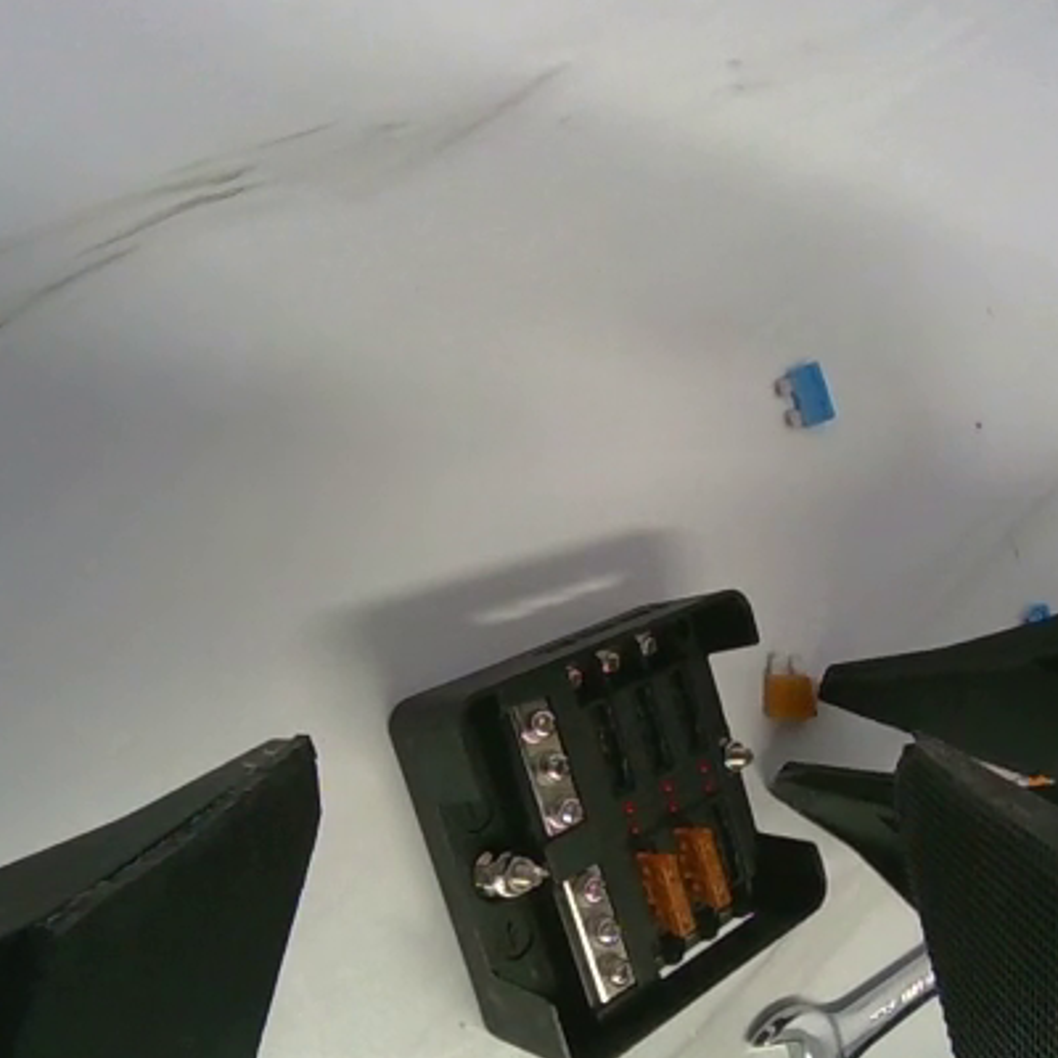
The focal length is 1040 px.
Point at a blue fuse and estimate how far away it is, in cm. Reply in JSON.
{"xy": [802, 384], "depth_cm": 32.2}
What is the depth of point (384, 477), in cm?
23.6
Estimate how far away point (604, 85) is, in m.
0.287
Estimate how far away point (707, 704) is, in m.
0.258
